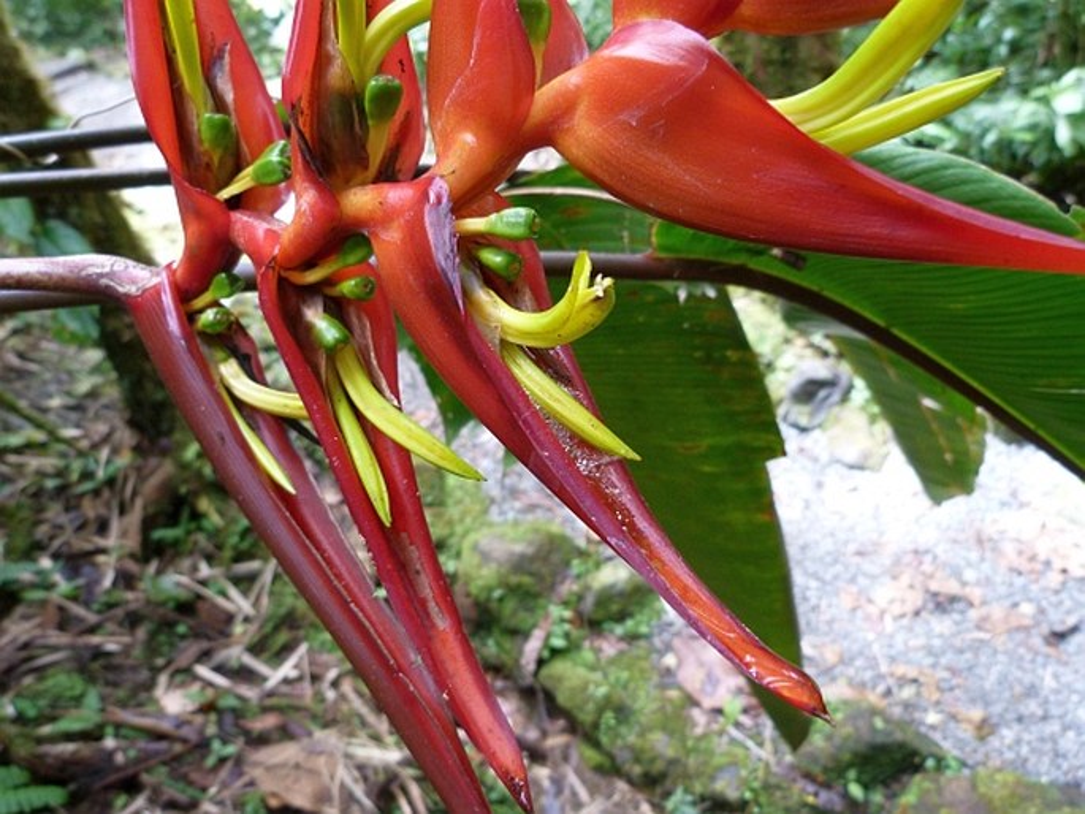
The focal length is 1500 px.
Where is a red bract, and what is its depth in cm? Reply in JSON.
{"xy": [542, 439], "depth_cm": 35.6}
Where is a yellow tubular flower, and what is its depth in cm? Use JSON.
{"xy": [905, 113], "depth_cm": 35.0}
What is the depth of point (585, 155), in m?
0.347
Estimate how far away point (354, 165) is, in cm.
38.2
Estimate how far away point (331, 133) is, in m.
0.378
